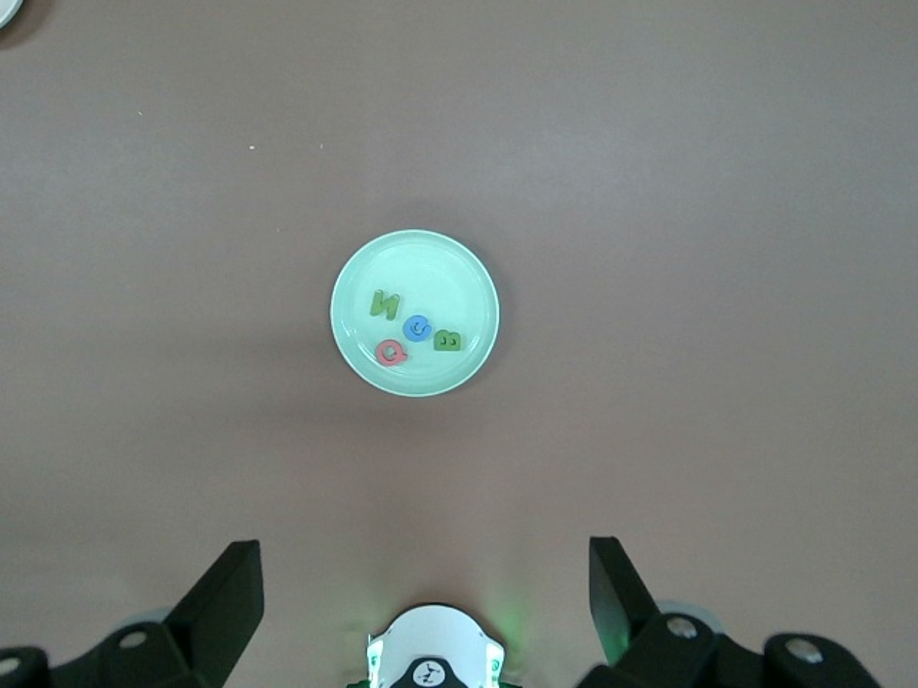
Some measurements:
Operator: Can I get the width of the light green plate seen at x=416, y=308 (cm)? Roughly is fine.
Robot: 20 centimeters
